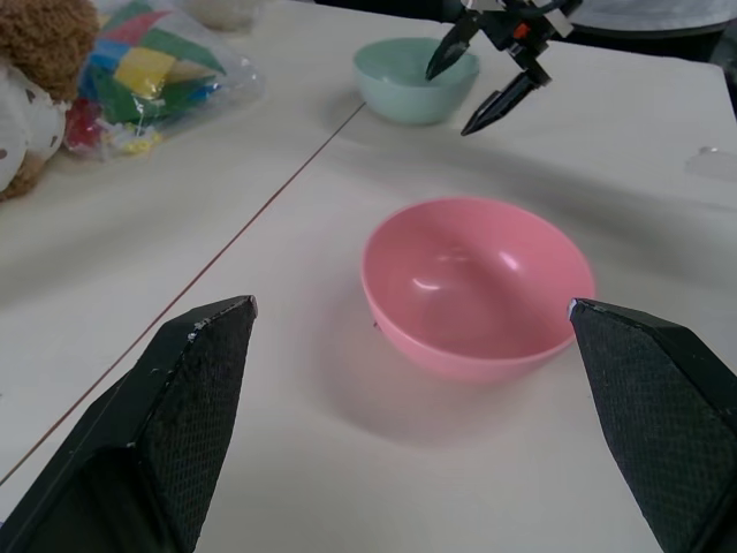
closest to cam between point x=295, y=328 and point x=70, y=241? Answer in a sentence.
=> It's point x=295, y=328.
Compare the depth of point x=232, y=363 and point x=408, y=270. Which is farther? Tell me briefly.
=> Farther: point x=408, y=270
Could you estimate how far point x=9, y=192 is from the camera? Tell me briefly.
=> Around 35.1 centimeters.
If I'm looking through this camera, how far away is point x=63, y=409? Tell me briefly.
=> Somewhere near 23.9 centimeters.
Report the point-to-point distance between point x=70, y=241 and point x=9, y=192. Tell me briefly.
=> About 7.9 centimeters.
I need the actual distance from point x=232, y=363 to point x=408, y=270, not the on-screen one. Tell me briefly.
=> Approximately 21.2 centimeters.
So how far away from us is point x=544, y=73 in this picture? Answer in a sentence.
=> It's about 36.4 centimeters away.
